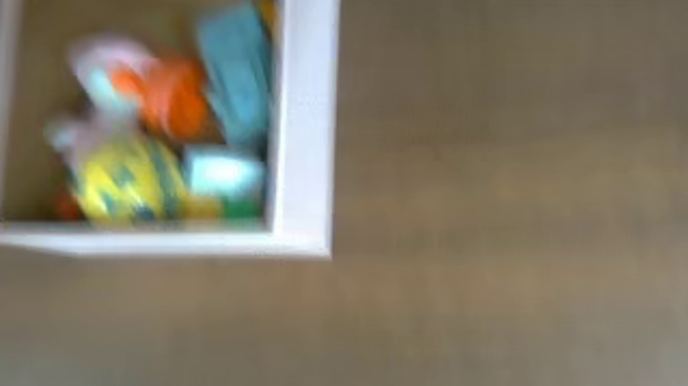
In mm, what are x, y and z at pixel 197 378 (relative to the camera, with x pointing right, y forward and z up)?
(-97, 463, -123)

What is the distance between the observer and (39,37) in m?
0.46

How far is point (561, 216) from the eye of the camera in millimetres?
425

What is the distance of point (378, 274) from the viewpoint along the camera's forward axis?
1.465 feet

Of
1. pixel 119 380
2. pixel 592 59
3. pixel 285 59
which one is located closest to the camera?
pixel 285 59

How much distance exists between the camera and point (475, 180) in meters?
0.44

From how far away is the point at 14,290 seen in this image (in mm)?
511

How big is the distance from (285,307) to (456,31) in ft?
0.70

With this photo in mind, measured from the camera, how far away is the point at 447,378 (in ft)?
1.39

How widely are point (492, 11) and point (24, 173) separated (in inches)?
12.51

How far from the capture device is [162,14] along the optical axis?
517mm

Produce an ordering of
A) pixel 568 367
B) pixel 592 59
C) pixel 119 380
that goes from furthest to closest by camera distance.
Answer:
pixel 119 380 > pixel 592 59 > pixel 568 367

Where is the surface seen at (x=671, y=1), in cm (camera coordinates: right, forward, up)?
(20.4, 43.3, 11.9)

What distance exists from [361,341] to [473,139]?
0.15 m

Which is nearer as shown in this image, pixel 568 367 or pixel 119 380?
pixel 568 367

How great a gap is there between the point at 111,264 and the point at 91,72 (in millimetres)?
134

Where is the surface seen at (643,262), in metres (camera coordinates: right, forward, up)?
(0.176, 0.409, -0.041)

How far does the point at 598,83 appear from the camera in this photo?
0.43 meters

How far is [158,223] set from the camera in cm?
40.8

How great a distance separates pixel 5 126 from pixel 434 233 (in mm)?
271

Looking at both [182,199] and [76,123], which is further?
[76,123]

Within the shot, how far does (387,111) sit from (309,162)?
0.08m

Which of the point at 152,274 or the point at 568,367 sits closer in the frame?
the point at 568,367
